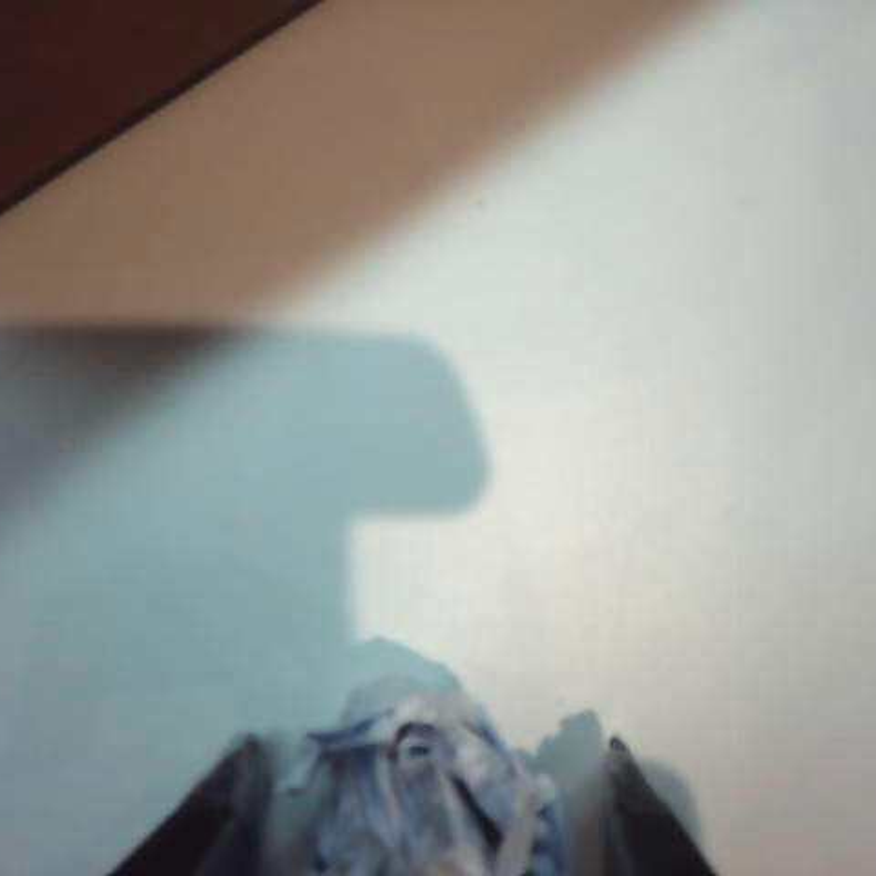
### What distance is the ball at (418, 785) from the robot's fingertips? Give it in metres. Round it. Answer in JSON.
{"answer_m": 0.01}

